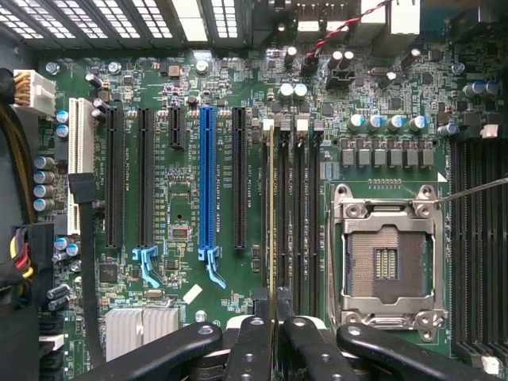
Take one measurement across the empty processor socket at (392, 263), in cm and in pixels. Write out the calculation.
Actual size: about 6.8 cm
Opposite edges: (340, 263), (443, 263)
Size in the image = 443 - 340 = 103 px
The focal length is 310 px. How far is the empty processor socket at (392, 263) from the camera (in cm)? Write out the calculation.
Distance from the camera = focal length * actual size / size in the image = 310 * 6.8 / 103 = 20.5 cm
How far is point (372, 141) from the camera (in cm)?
20.7
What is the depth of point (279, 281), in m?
0.204
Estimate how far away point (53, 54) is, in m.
0.210
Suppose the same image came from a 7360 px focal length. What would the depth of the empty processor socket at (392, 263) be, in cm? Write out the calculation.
Distance from the camera = focal length * actual size / size in the image = 7360 * 6.8 / 103 = 485.9 cm
